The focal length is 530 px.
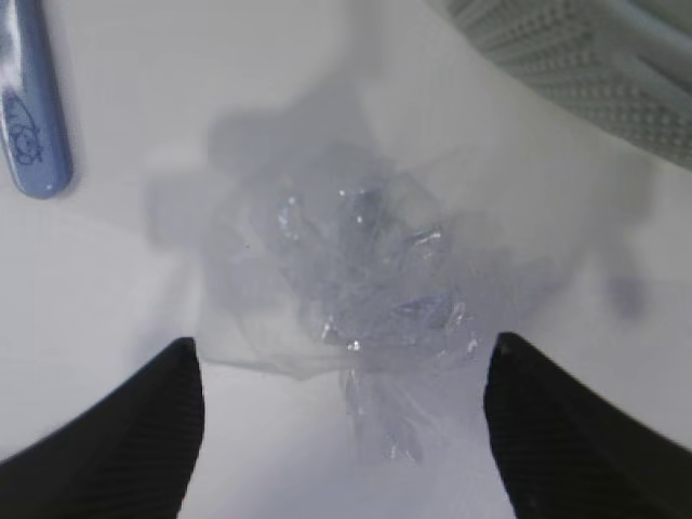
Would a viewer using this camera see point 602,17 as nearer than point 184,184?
Yes

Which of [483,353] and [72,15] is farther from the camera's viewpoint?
[483,353]

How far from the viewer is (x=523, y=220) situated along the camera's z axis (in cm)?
17.0

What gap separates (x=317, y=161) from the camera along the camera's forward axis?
0.162m

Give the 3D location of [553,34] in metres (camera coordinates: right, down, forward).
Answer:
(0.037, -0.038, 0.098)

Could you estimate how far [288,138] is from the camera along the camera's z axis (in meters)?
0.160

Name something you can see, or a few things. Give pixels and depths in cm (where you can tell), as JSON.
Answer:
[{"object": "blue scissor handle", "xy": [27, 97], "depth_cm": 14.7}, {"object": "crumpled clear plastic sheet", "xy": [357, 270]}]

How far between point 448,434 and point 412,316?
0.043 m

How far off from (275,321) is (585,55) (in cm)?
11.5

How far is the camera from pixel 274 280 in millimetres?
167

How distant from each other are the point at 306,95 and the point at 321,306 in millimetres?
65

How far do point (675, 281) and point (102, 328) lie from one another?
0.185 m

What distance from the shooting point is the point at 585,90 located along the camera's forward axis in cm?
11.7

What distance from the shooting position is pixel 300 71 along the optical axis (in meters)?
0.158

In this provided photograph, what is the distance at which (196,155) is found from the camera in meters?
0.159

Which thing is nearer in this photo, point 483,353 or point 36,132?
point 36,132

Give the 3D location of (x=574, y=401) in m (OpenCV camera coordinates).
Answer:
(0.037, 0.027, 0.088)

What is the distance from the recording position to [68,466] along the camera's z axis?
0.234ft
